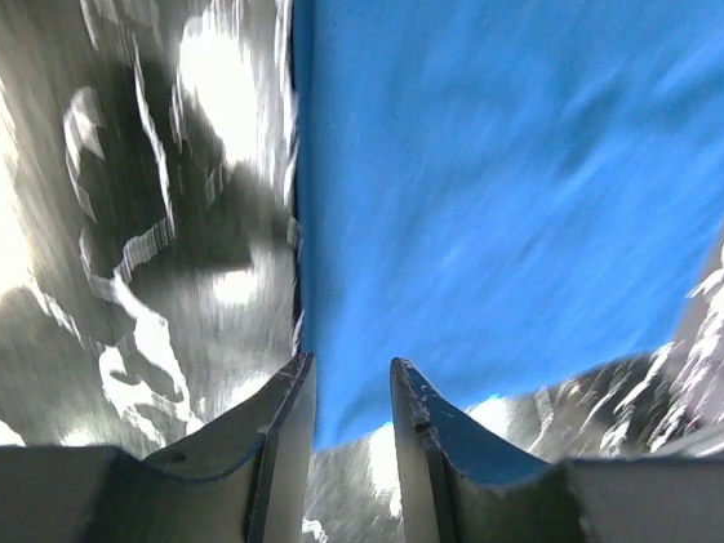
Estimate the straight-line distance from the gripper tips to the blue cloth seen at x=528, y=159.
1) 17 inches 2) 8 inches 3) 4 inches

3) 4 inches

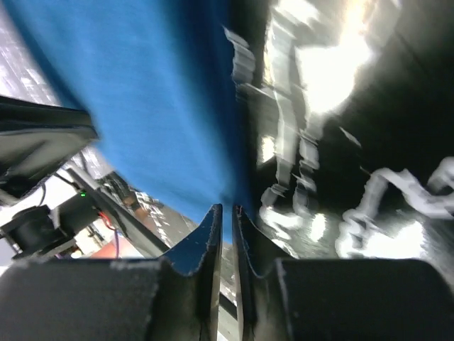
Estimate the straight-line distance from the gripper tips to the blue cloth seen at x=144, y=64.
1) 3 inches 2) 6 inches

1) 3 inches

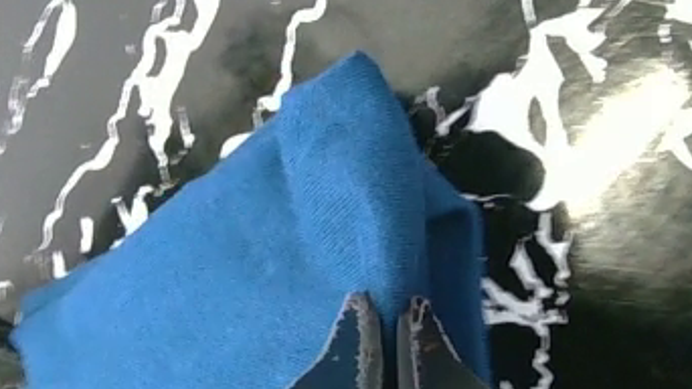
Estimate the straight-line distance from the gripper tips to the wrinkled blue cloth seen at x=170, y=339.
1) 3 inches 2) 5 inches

1) 3 inches

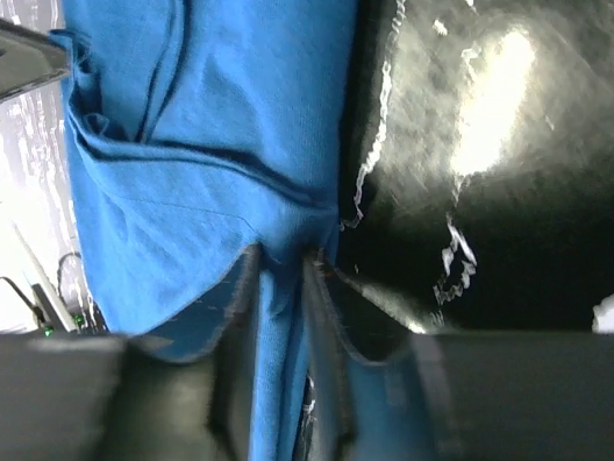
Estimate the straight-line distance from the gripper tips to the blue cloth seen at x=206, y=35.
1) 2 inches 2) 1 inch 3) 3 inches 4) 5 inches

3) 3 inches

